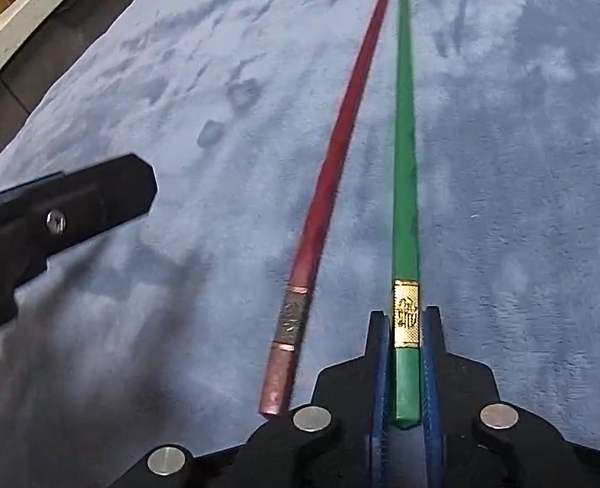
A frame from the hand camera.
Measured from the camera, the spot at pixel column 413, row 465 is 10.6 centimetres away.
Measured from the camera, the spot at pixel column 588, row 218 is 11.6 centimetres away.
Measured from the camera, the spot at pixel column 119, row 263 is 19.0 centimetres away.
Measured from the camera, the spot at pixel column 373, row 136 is 16.6 centimetres away.
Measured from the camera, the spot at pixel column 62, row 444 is 15.6 centimetres away.
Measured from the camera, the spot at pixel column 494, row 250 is 12.5 centimetres away.
